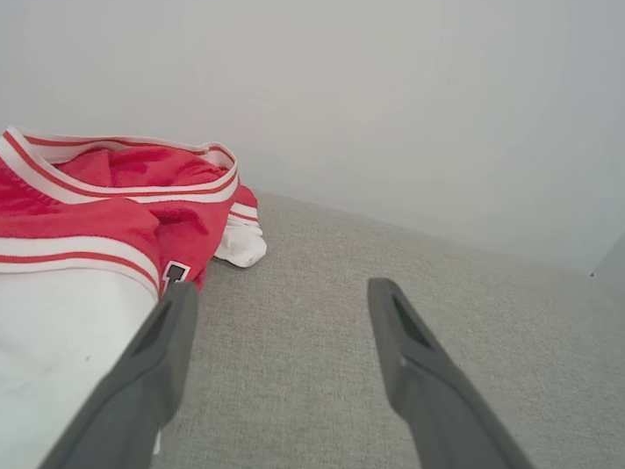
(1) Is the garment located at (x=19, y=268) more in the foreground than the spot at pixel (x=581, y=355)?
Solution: yes
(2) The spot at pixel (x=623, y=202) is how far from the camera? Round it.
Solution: Close to 70 cm.
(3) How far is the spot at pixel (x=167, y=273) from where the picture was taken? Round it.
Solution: Approximately 24 cm.
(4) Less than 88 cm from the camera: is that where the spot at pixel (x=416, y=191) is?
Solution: yes
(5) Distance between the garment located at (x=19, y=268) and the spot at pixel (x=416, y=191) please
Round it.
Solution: About 55 cm.
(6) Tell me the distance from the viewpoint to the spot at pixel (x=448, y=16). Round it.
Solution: Somewhere near 53 cm.
